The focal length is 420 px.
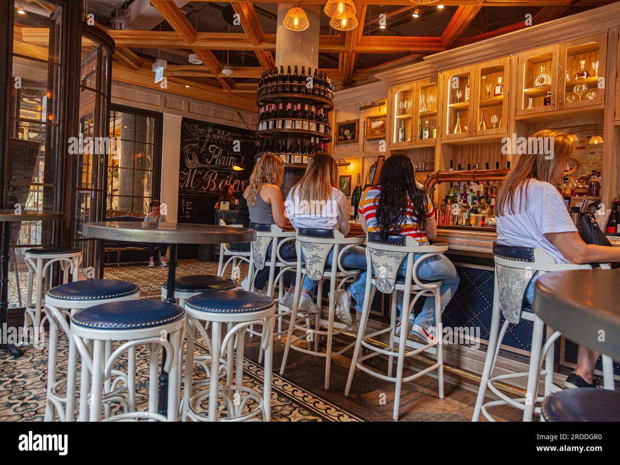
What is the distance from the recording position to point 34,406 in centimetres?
225

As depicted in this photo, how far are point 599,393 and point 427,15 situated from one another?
21.0ft

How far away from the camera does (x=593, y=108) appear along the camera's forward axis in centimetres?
428

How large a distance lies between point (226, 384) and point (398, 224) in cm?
143

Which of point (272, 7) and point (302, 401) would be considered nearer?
point (302, 401)

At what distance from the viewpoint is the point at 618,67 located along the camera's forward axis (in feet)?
13.6

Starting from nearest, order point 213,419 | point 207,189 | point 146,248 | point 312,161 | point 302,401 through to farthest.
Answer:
point 213,419, point 302,401, point 312,161, point 146,248, point 207,189

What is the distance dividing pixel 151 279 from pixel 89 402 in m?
4.23

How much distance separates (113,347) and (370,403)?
176 cm

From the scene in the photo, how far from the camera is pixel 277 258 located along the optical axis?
3.24 m

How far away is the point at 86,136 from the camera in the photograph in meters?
4.24

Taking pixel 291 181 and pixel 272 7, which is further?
pixel 272 7

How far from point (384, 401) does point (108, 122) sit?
4105 millimetres

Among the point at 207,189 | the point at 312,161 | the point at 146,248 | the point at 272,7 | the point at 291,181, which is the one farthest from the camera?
the point at 207,189

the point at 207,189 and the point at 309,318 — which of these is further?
the point at 207,189

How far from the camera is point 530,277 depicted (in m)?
1.89

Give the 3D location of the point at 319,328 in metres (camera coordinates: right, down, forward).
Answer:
(0.08, 0.80, 3.52)

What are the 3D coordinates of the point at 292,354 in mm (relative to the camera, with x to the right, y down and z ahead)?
(-140, 955, 3297)

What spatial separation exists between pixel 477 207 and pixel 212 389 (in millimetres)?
4279

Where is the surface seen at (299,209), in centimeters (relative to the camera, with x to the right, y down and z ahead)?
(-8, -17, 310)

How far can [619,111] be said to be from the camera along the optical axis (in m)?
4.11
